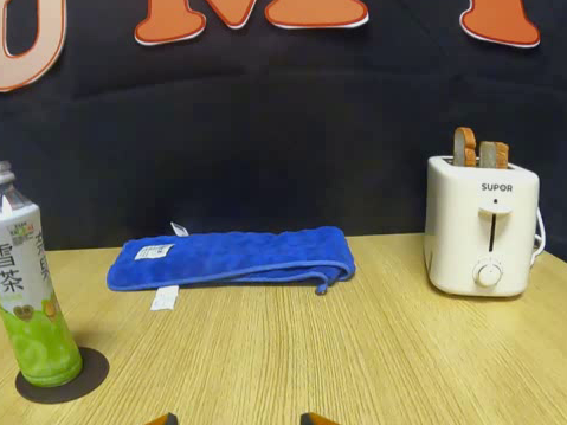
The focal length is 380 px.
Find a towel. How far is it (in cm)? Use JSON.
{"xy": [231, 257], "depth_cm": 60.3}
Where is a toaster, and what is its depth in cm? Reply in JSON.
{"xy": [482, 225], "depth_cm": 40.8}
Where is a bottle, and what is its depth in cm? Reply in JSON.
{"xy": [20, 293], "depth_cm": 29.2}
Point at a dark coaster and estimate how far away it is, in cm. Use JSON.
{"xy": [91, 373], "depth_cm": 35.5}
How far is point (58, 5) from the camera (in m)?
0.586
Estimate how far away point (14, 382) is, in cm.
33.7
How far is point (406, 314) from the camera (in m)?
0.444
